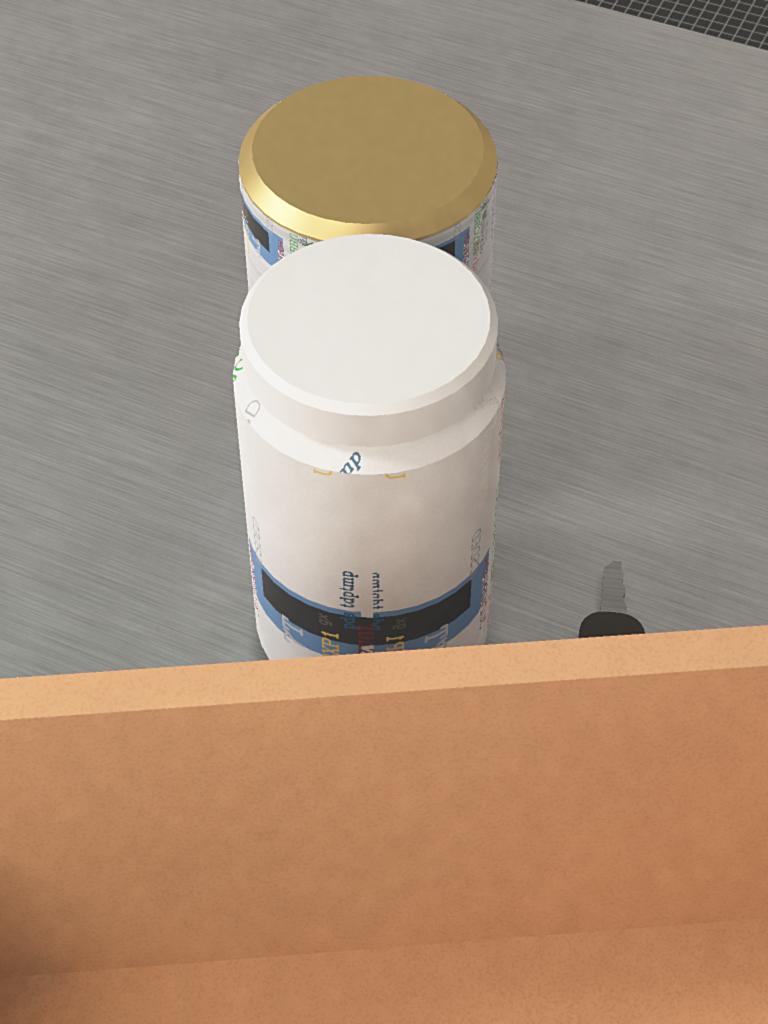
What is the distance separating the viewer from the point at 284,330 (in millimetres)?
453

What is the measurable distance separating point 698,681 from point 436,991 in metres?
0.13

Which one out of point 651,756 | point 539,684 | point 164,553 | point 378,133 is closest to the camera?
point 539,684

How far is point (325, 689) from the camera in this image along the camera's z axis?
39.4 cm

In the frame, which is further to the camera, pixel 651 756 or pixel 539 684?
pixel 651 756

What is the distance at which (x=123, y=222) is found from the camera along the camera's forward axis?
671mm

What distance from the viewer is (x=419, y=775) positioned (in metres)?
0.42

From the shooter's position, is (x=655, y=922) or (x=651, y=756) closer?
(x=651, y=756)

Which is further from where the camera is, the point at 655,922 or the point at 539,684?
the point at 655,922

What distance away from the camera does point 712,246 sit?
0.66 m

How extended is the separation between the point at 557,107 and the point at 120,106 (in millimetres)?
169

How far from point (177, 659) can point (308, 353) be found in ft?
0.44

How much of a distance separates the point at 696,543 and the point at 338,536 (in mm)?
150

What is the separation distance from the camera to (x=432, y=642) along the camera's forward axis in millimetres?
510

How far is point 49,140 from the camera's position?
0.70 metres

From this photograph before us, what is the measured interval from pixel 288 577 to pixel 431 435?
2.61 inches

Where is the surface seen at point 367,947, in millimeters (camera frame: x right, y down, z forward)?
(-4, 113, 482)

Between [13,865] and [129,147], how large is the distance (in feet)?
1.13

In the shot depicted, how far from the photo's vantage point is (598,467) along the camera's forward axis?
59.4 centimetres

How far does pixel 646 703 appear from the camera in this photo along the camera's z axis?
0.40 m

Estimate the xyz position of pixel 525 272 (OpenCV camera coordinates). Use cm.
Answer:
(5.0, -8.5, 65.3)

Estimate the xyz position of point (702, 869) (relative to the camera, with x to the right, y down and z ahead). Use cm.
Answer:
(8.0, 9.0, 46.4)

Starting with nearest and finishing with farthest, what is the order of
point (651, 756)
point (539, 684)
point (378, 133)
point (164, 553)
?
point (539, 684) → point (651, 756) → point (378, 133) → point (164, 553)
